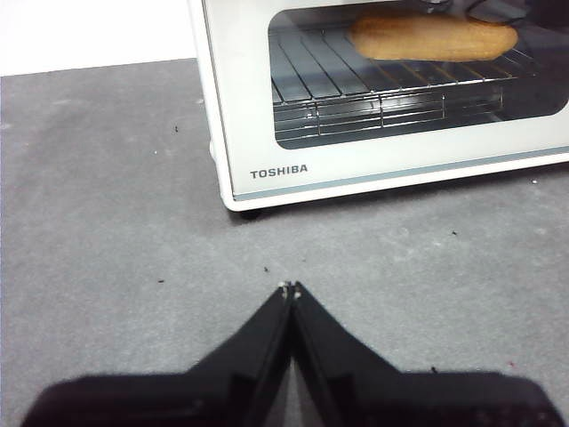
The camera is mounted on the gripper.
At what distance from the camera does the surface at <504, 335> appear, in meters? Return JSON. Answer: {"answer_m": 0.229}
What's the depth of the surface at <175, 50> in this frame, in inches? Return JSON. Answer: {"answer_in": 26.4}
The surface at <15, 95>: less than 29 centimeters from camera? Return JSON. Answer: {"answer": false}
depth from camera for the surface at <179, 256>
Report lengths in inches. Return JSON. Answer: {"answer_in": 11.5}
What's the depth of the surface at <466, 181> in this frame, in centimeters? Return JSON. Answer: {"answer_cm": 35.4}
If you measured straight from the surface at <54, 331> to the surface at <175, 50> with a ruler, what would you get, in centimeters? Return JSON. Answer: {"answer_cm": 54.8}
